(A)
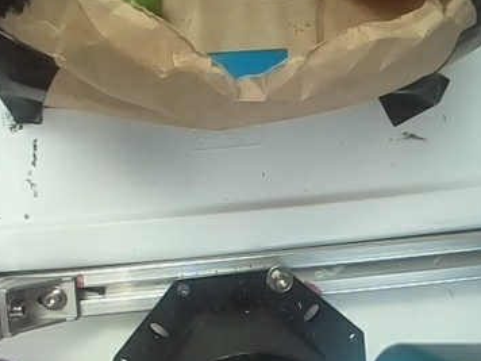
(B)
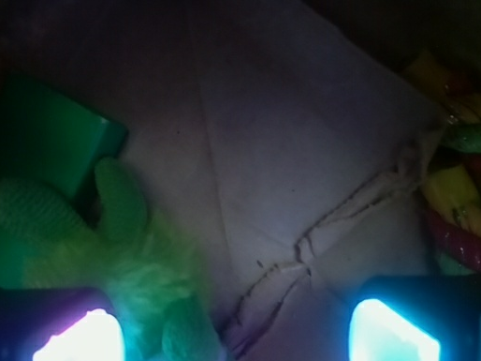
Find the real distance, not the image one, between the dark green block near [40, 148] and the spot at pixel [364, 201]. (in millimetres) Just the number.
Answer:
91
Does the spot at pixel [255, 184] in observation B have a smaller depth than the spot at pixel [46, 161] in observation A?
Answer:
yes
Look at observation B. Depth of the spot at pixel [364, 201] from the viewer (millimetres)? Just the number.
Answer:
91
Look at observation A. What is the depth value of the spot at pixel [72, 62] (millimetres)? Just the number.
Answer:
177
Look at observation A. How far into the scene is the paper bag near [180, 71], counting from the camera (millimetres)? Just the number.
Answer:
157
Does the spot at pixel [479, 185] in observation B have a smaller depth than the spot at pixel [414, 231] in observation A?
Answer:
yes
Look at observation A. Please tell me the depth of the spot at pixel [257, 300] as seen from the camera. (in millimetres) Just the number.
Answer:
277
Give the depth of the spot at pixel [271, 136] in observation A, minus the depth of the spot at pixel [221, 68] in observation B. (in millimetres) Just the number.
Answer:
204
